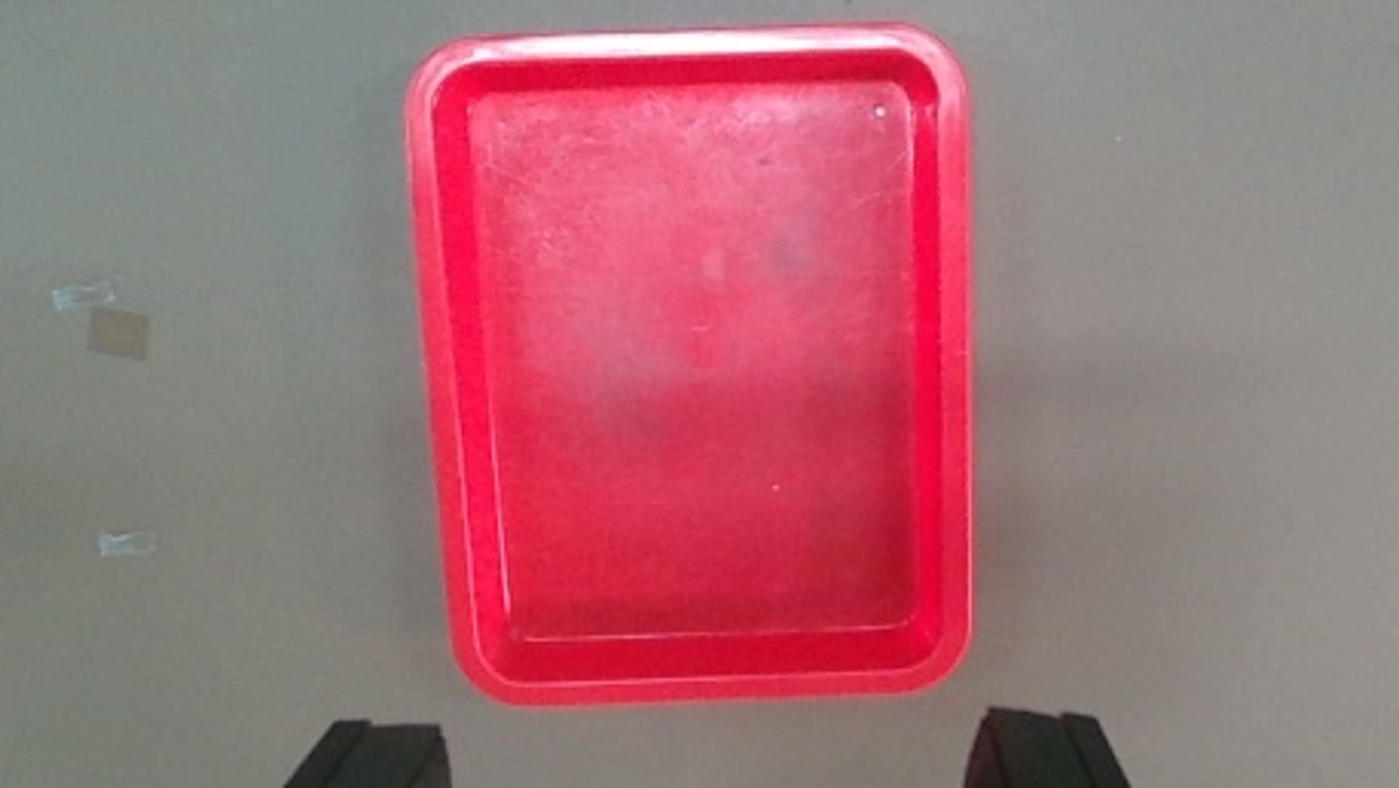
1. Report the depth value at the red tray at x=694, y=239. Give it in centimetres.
59.3
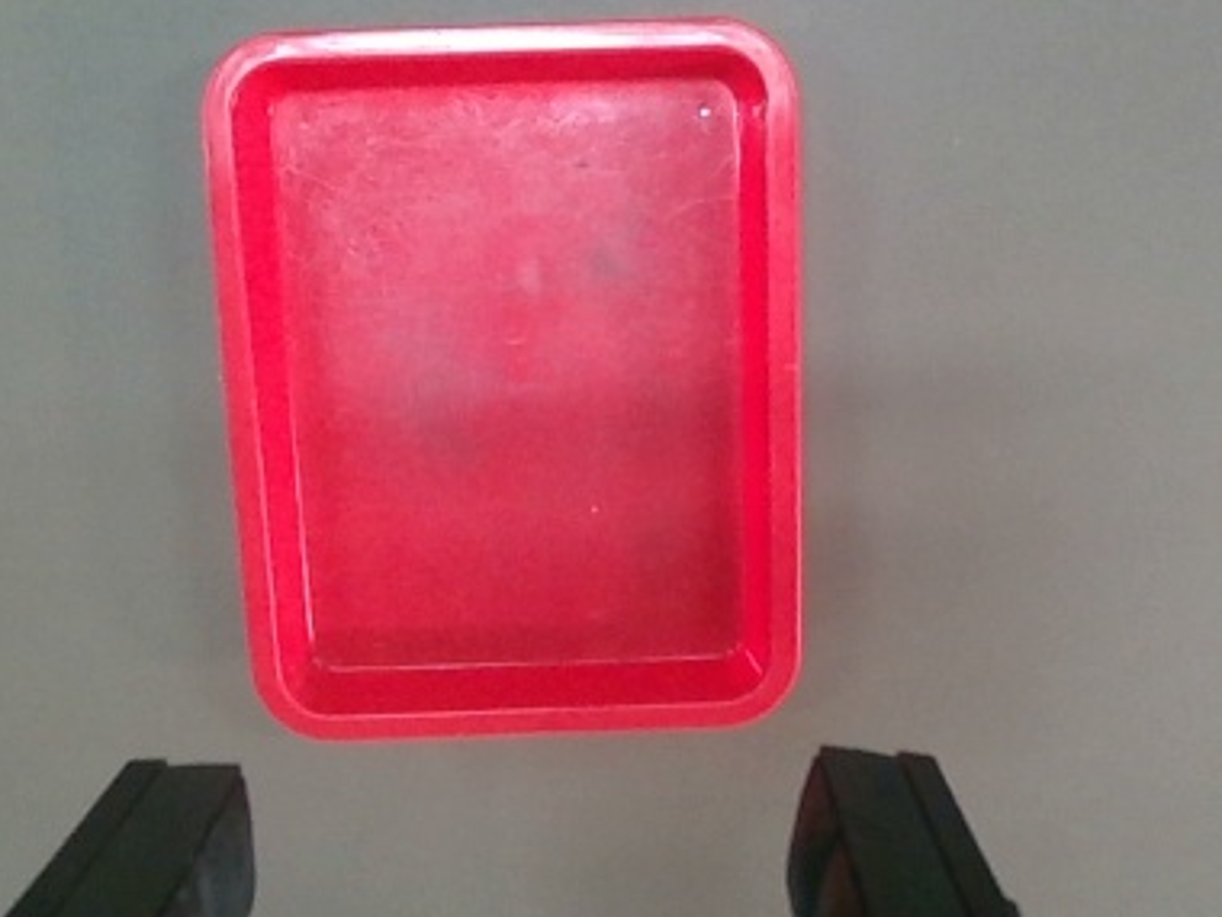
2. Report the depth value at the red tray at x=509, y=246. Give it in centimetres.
59.0
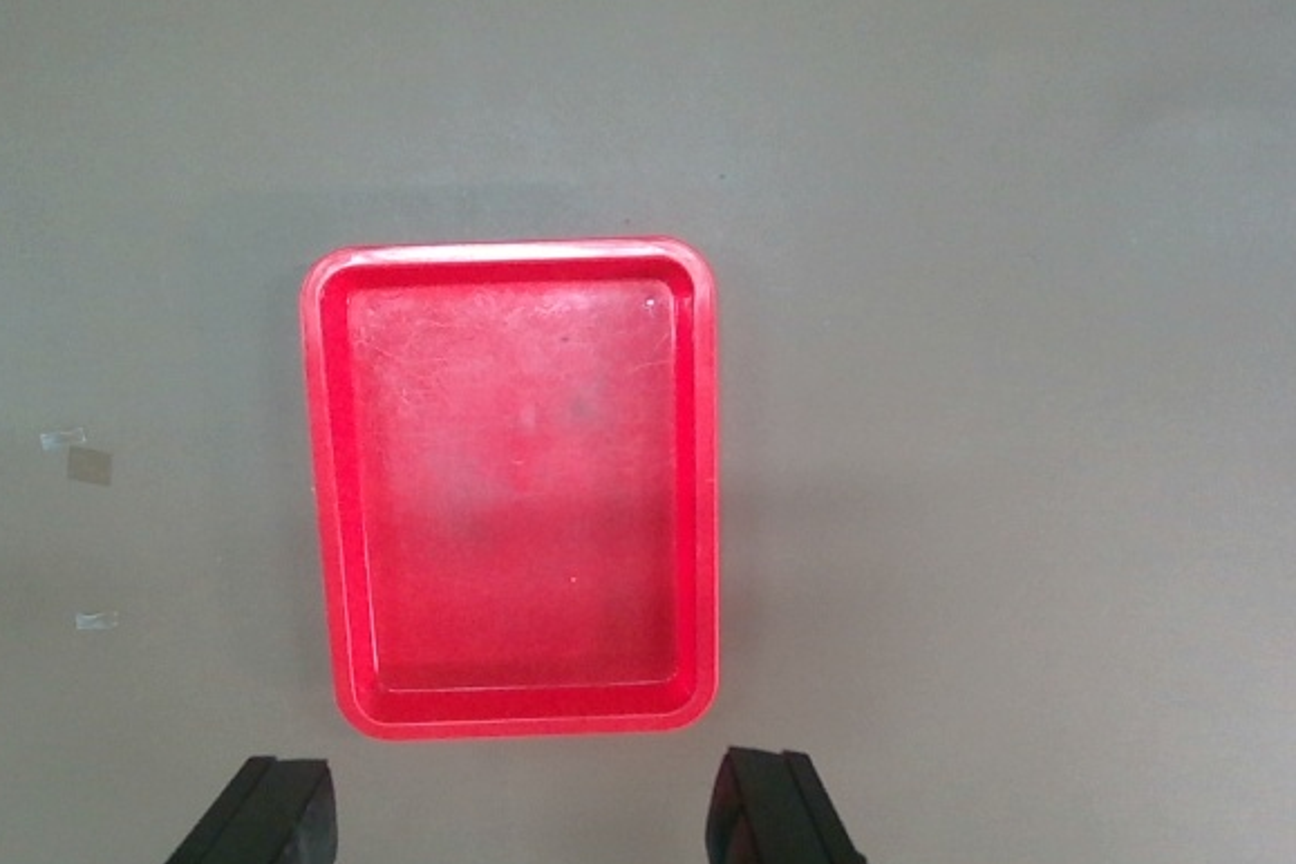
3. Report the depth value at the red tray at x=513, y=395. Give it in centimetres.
58.8
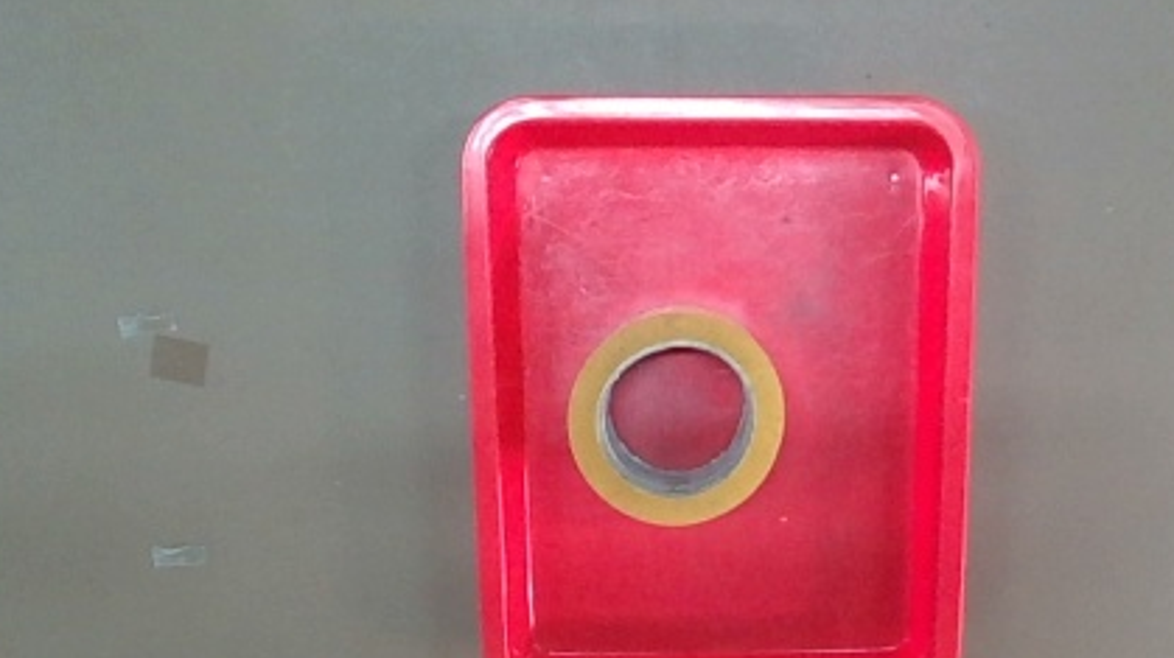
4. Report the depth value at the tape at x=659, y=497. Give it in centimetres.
56.8
